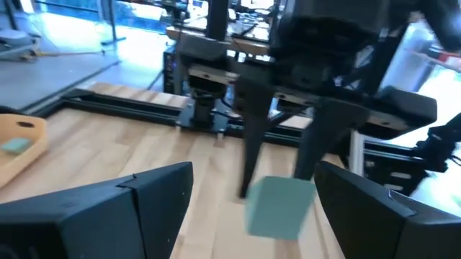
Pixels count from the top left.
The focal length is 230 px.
the block at (280, 205) lateral side vs the fingertips	Right.
forward gap from fingertips along the tool axis to the block at (280, 205)	0.5 inches.
gripper-frame vertical shift to the block at (280, 205)	Down by 1.1 inches.
